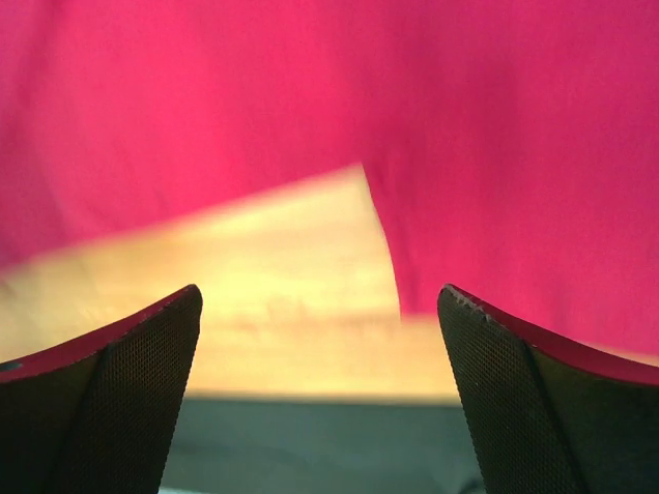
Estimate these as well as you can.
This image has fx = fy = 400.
> whats closer to the camera the point at (375, 426) or the point at (534, 50)
point at (534, 50)
> Report the depth value at the point at (215, 102). I need it in millimeters. Number only.
239
> Which has more distance from the camera: the point at (357, 91) or the point at (166, 197)?
point at (166, 197)
> Estimate the distance from the camera to the point at (200, 74). I need it in millimeters. Number only.
236
